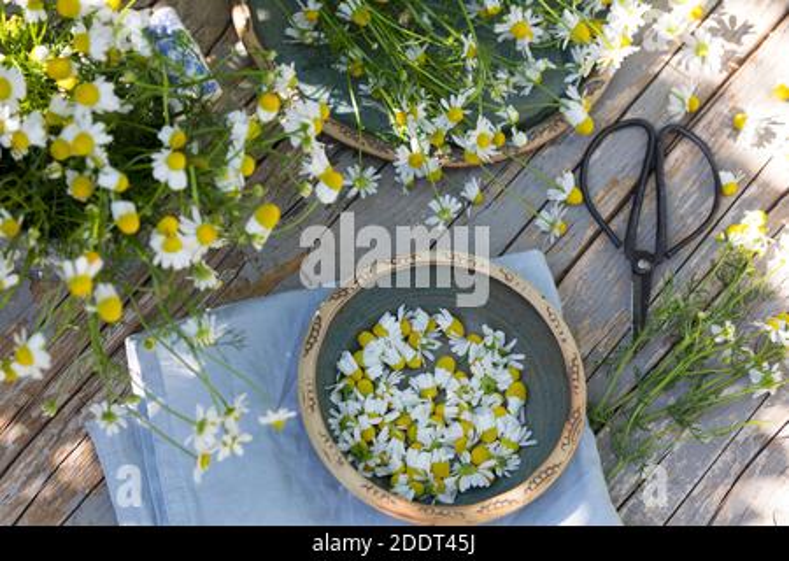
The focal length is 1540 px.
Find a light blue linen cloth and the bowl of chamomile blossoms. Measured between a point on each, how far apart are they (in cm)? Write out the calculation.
Light blue linen cloth: pixel (290, 451), depth ≈ 110.1 cm
Bowl of chamomile blossoms: pixel (440, 388), depth ≈ 111.3 cm
Offset across the image ≈ 11.7 cm
Depth offset = 111.3 - 110.1 = 1.2 cm
Distance = √(offset across the image² + depth offset²) = √(11.7² + 1.2²) = 11.8 cm
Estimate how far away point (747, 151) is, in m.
1.176
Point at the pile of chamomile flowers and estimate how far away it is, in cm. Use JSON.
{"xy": [430, 405], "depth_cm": 110.4}
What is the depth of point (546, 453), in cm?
109.8
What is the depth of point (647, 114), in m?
1.169
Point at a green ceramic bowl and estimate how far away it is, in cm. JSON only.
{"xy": [497, 312], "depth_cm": 111.4}
